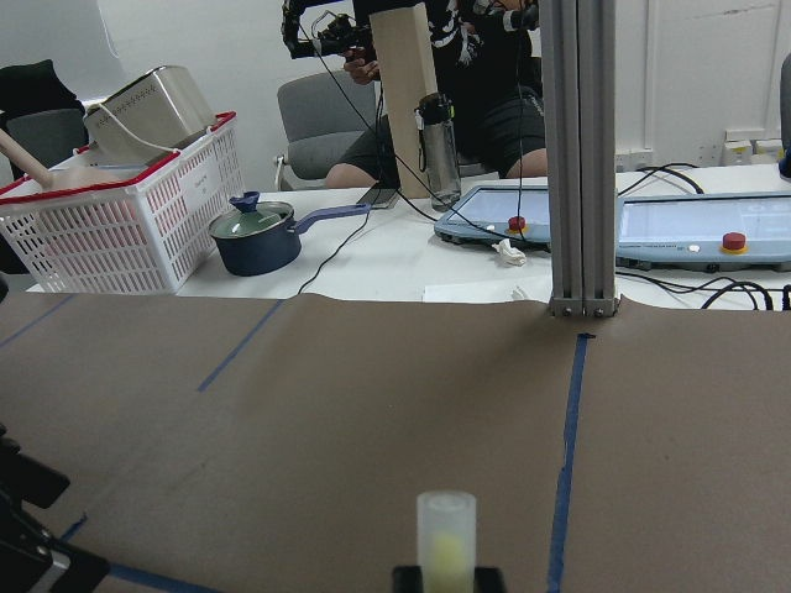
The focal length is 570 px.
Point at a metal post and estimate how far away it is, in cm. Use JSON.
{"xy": [581, 161], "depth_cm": 52.9}
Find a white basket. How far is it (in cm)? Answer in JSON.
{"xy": [118, 211], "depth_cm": 99.1}
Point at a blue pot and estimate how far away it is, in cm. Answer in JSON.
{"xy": [255, 234], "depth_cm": 107.0}
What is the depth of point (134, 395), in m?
0.656
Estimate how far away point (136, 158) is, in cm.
122.4
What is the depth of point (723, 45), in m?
2.037
